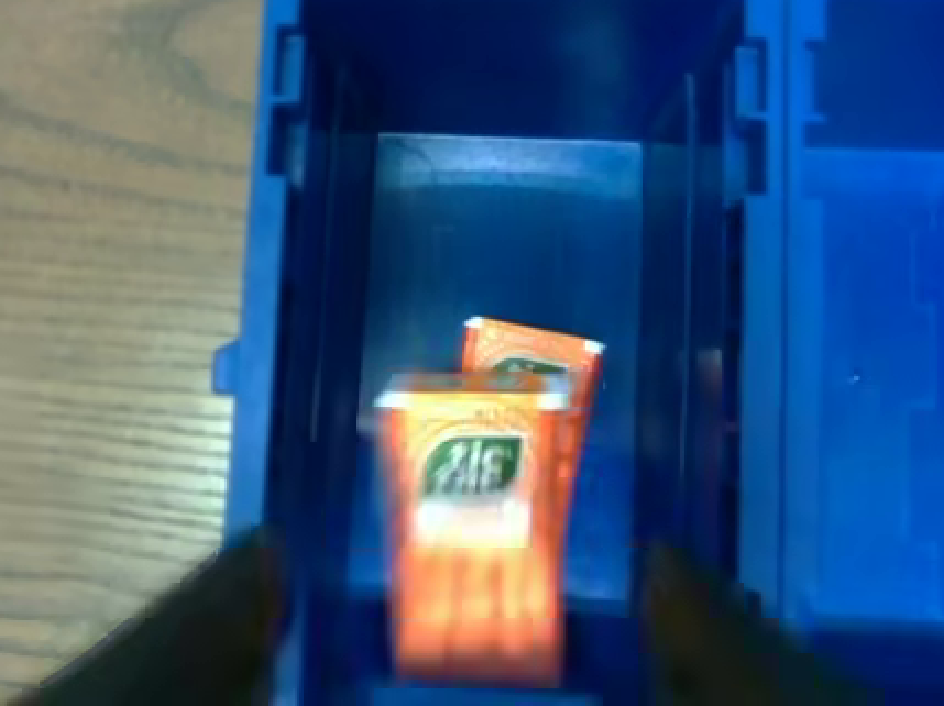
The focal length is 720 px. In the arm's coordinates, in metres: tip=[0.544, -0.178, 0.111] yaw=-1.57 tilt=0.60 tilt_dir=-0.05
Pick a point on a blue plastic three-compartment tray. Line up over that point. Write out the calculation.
Blue plastic three-compartment tray: pixel (678, 159)
Spot straight below the gripper: (454, 511)
Offset right in the picture ≈ 0.052 m
Offset up in the picture ≈ 0.083 m
Picture right, in the arm's axes = (cos(yaw), sin(yaw)) = (cos(-1.57), sin(-1.57)) = (0.001, -1.000)
Picture up, in the arm's axes = (-sin(yaw), cos(yaw)) = (1.000, 0.001)
Move = offset right × picture right + offset up × picture up = 0.052 × (0.001, -1.000) + 0.083 × (1.000, 0.001) = (0.083, -0.052) m
Goal = tip + move = (0.544, -0.178) + (0.083, -0.052) = (0.627, -0.230) m
Length of the move = √(0.083² + (-0.052)²) = 0.098 m
Lined up to begin with (within 0.02 m)? 0.098 ≥ 0.02, so no
